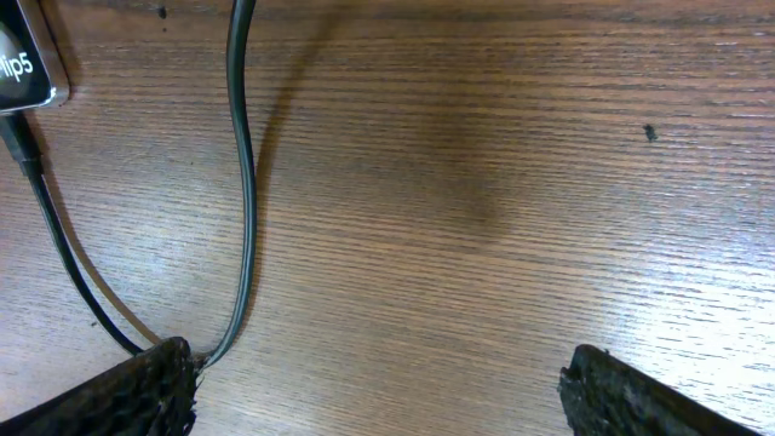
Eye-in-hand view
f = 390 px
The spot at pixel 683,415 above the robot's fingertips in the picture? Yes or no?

no

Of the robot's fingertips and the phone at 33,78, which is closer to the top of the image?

the phone at 33,78

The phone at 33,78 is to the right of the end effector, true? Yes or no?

no

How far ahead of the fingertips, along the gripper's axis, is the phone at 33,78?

about 3.2 inches

